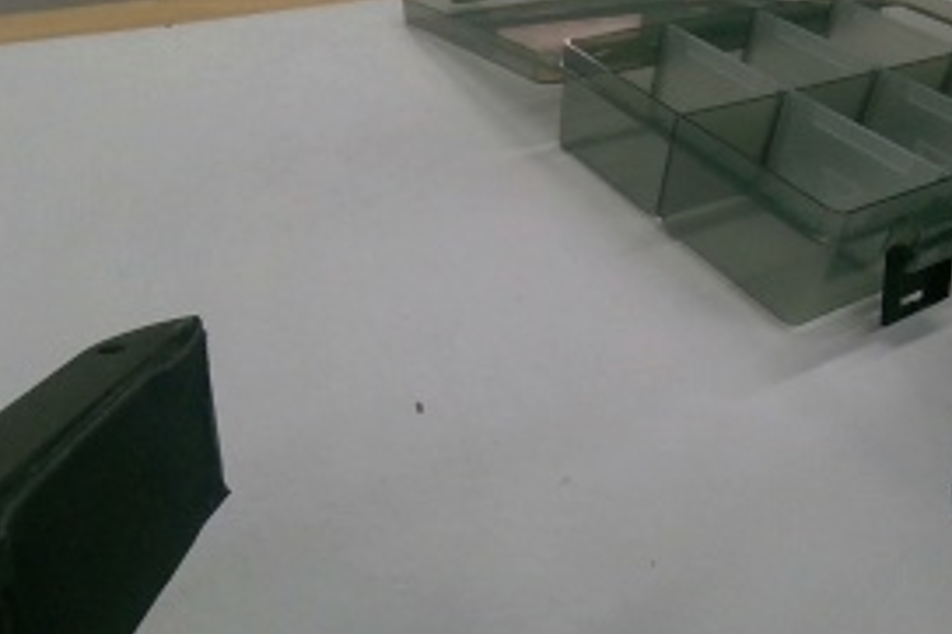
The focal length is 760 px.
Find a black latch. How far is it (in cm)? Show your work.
Location: (925, 236)
Opposite edges: (908, 312), (934, 210)
Apparent span = √((934 - 908)² + (312 - 210)²) = 105 px
Real span ≈ 3.0 cm
Depth = focal length × real span / apparent span = 760 × 3.0 / 105 = 21.7 cm
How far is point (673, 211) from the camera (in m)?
0.252
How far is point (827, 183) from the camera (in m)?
0.250
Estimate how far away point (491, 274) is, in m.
0.237
